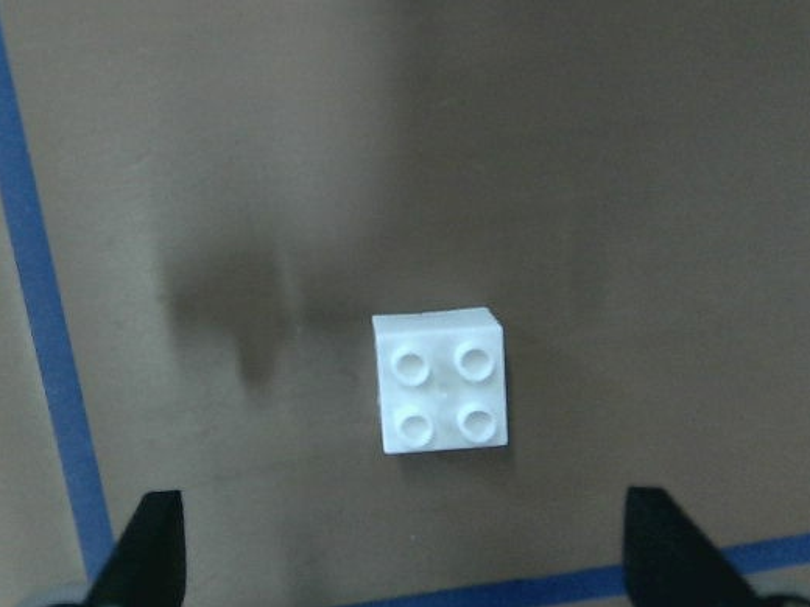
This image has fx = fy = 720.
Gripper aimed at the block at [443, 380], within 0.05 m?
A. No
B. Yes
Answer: B.
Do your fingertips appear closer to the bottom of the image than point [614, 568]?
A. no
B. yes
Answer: A.
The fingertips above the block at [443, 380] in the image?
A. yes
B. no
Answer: B.
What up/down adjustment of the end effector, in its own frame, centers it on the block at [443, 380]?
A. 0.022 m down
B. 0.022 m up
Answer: B.
